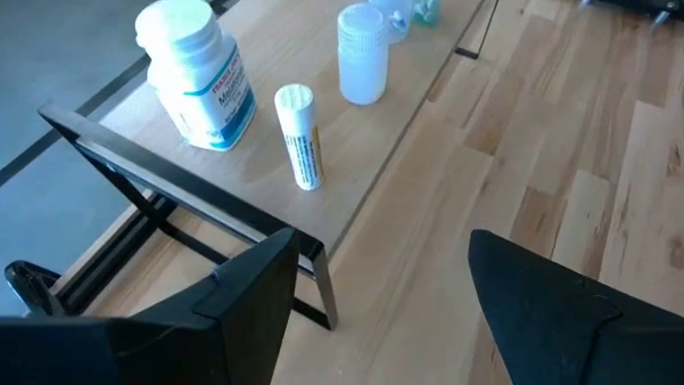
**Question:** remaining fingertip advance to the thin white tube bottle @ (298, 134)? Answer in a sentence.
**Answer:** The fingertips would draw even with the thin white tube bottle @ (298, 134) after a forward move of 8.1 cm.

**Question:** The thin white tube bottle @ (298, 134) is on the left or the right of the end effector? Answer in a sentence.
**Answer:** Aligning the TCP with the thin white tube bottle @ (298, 134) requires a shift to the left.

